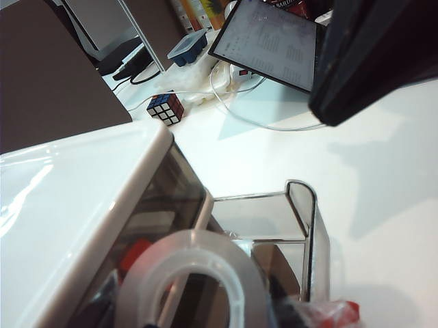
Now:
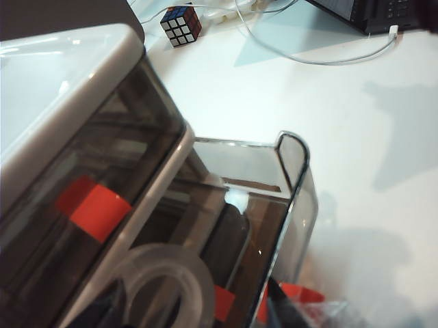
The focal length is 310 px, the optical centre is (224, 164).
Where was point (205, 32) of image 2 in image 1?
[188, 113]
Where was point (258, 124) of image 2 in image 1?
[247, 189]
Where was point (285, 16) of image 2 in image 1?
[256, 93]
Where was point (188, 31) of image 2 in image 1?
[172, 113]
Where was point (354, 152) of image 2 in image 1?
[338, 204]
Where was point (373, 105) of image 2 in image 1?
[346, 160]
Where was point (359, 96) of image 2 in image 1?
[333, 154]
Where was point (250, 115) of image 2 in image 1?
[238, 181]
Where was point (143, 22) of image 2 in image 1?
[130, 110]
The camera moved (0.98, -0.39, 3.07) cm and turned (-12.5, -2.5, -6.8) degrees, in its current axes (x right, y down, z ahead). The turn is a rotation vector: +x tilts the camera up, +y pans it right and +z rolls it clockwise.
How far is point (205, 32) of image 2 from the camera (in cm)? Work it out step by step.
In image 1: (188, 113)
Lens distortion: small
With the camera's turn undone = (188, 113) rotated by (12.5, 2.5, 6.8) degrees = (211, 37)
Shift in x = 211 - 205 = 6 px, too small to triangulate
Depth ~ 68.5 cm
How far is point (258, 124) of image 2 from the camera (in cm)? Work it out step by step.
In image 1: (247, 189)
Lens distortion: small
With the camera's turn undone = (247, 189) rotated by (12.5, 2.5, 6.8) degrees = (262, 125)
Shift in x = 262 - 258 = 4 px, too small to triangulate
Depth ~ 43.3 cm
